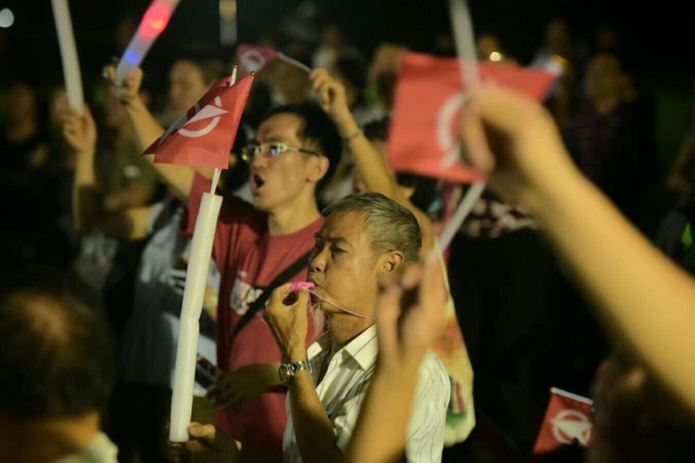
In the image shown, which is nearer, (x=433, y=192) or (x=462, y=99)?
(x=462, y=99)

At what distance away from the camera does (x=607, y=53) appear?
6.17 meters

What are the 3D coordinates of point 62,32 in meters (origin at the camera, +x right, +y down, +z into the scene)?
(-1.13, -0.79, 3.42)

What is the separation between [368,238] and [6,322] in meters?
1.25

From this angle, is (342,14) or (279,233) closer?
(279,233)

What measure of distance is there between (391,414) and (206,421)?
2.11m

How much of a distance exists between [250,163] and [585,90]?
3540 millimetres

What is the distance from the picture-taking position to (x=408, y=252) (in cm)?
264

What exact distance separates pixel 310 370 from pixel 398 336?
1172 mm

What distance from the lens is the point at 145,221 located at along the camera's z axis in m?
4.40

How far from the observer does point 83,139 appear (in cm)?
411

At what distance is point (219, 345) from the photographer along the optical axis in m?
3.61

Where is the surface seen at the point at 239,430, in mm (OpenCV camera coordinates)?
(-400, 740, 3203)

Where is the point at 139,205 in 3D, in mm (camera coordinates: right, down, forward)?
(-1185, -146, 4898)

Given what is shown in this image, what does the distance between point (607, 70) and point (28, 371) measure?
518 centimetres

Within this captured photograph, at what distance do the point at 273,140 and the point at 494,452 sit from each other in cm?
155

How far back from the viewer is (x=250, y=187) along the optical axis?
369 cm

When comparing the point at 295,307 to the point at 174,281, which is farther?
the point at 174,281

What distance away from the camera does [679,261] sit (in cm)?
340

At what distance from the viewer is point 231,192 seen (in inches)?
173

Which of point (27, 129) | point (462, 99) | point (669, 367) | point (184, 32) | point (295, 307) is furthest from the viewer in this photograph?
point (184, 32)

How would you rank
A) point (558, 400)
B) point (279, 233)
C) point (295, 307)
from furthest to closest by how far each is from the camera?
point (279, 233) > point (558, 400) > point (295, 307)

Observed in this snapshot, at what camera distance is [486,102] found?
1.11m
